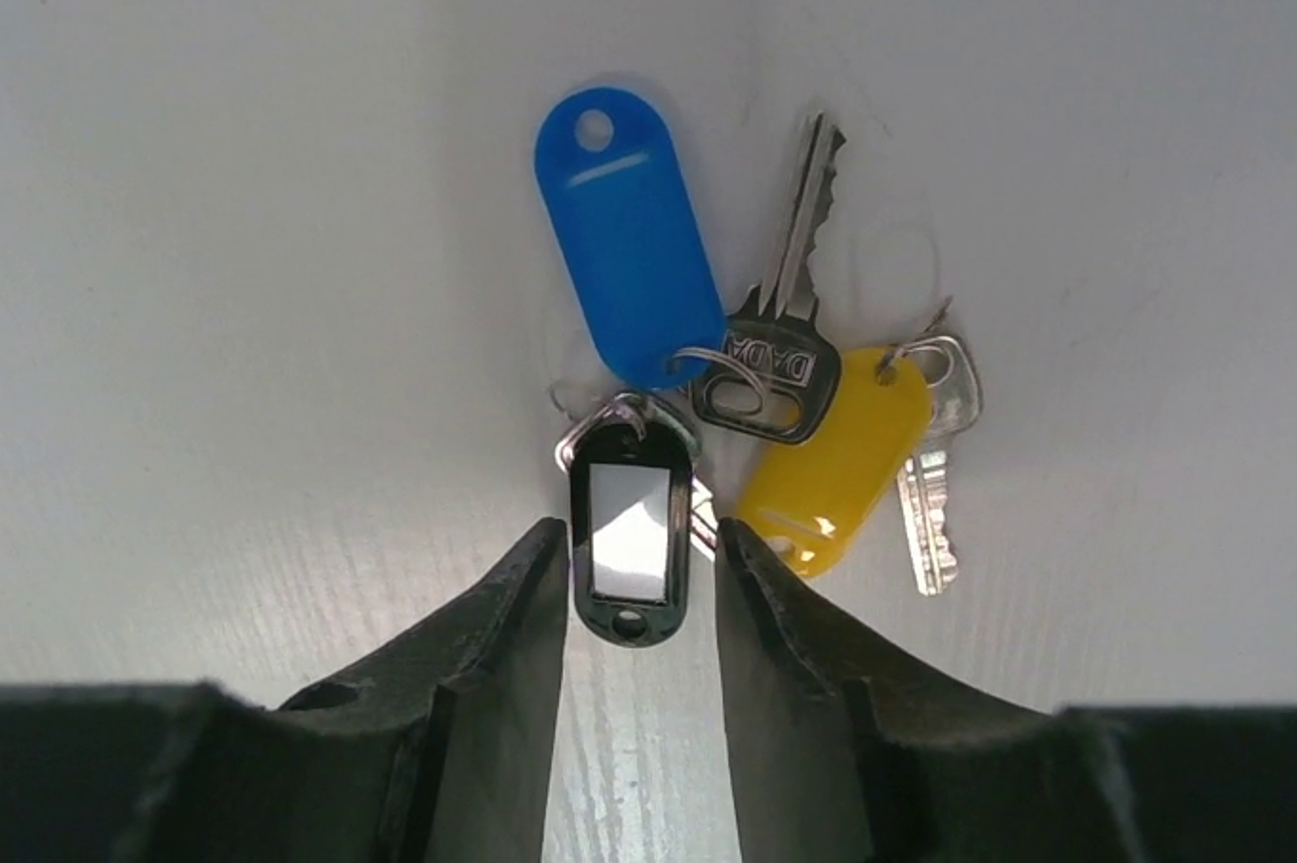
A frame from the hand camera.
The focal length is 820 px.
Were the blue key seen at (615, 196) swapped with the yellow key seen at (816, 485), would the blue key seen at (615, 196) move toward the left side of the frame?
Answer: no
Measuring horizontal pixel position from the image's left edge, is the blue key seen at (615, 196) farther from that edge than the yellow key seen at (816, 485)?
Answer: no
